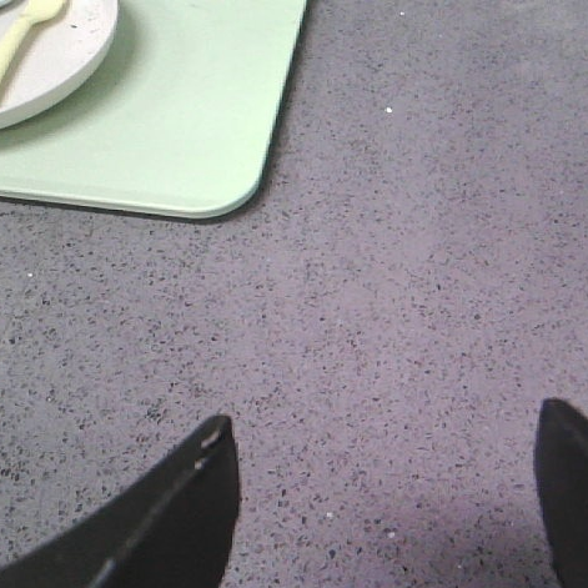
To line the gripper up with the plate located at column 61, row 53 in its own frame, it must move 71 mm up.
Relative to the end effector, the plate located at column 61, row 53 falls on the left.
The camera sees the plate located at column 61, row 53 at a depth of 416 mm.
